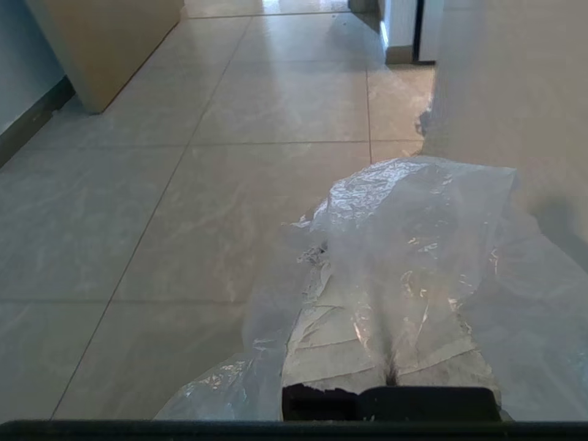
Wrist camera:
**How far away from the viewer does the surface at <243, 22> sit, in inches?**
84.4 in

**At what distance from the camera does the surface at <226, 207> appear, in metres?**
1.125 m

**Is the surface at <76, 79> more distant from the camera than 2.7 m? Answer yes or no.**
No

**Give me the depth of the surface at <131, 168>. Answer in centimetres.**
130.7 cm

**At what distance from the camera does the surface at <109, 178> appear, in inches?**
50.3 in

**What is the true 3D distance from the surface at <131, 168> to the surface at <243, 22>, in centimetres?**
124.7 cm

